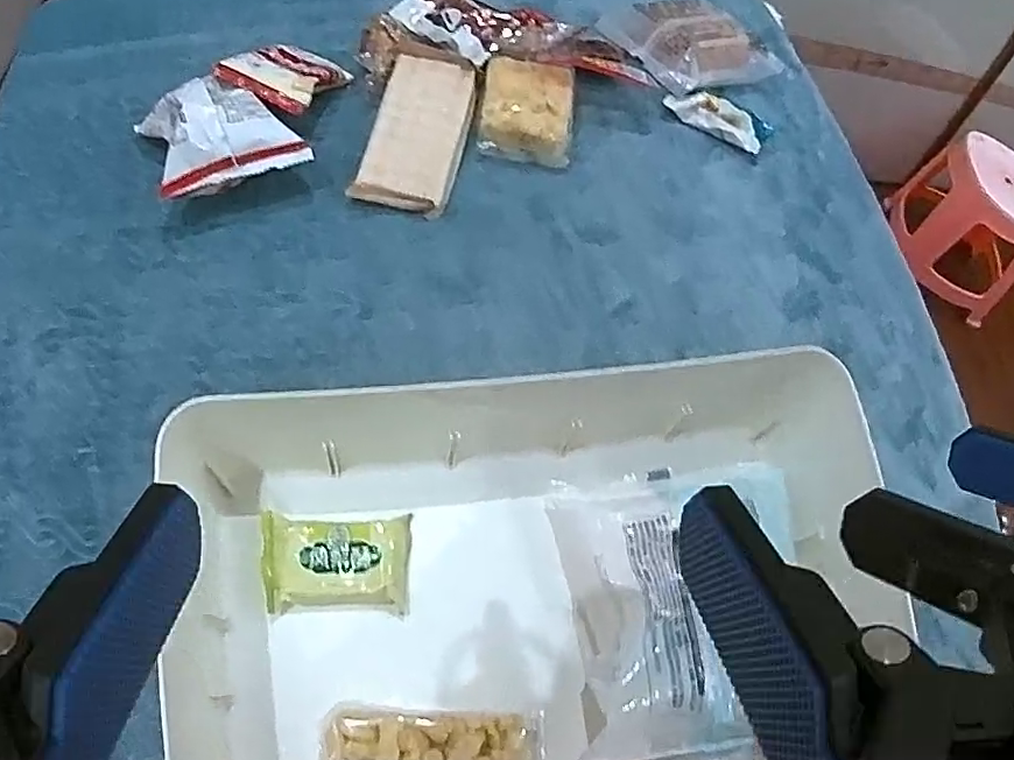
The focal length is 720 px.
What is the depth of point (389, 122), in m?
0.44
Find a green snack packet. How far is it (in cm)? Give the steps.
Position in the image: (316, 565)
Endpoints: (262, 563), (407, 563)
Size in pixels = 407 − 262 = 145 px
Physical size ≈ 6.7 cm
Depth = focal length × physical size / size in pixels = 720 × 6.7 / 145 = 33.3 cm
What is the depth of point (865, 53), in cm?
106.0
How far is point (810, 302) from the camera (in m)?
0.42
